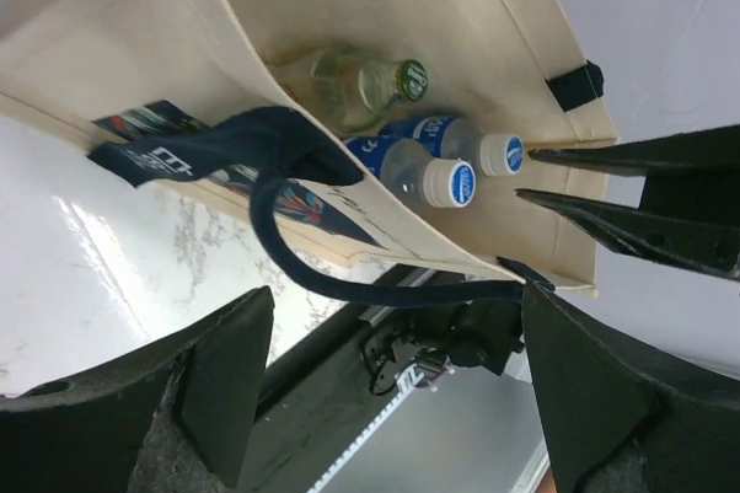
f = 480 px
Prompt: How far in front of the end effector tip, along its axis, is the bottle at <449, 137>? Don't use digits.
Response: Twenty-one centimetres.

Prompt: Which is nearer to the fingers' tips: the dark strap at <580, 86> or the bag at <116, 26>?
Response: The bag.

Prompt: Is the bottle at <449, 137> left or right of the robot hand?
Response: Right.

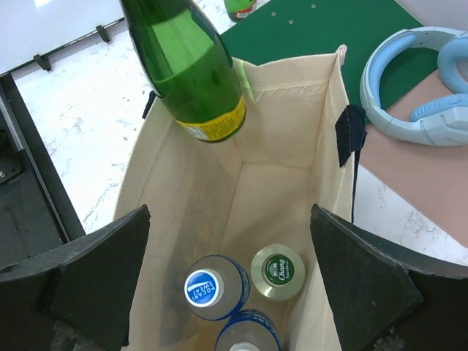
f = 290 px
Prompt: How far in front of the end effector tip, along its axis, is the dark strap at <349, 127>? Don't use digits.
Response: Eight centimetres.

Prompt: Is the dark strap at <349, 127> left or right of the robot hand?
Response: Right.

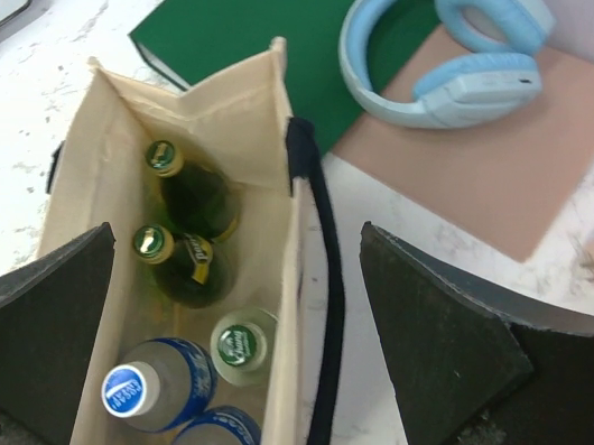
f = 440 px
Prompt: How far in front of the end effector tip, along its axis, is the green bottle at <202, 205>? Don't use digits.
Response: Seventeen centimetres.

Prompt: Is the blue-capped bottle at <161, 387> left or right of the robot hand?
Response: Left.

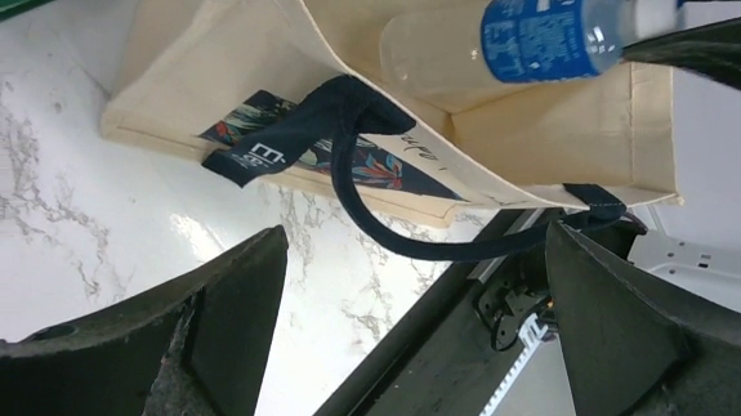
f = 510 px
Prompt: How far in front of the end effector tip, along its axis, is the bottle at <456, 57>? Don't use digits.
Response: Twenty-one centimetres.

Prompt: Is the bag at <245, 25> left or right of the robot hand?
Response: Left.

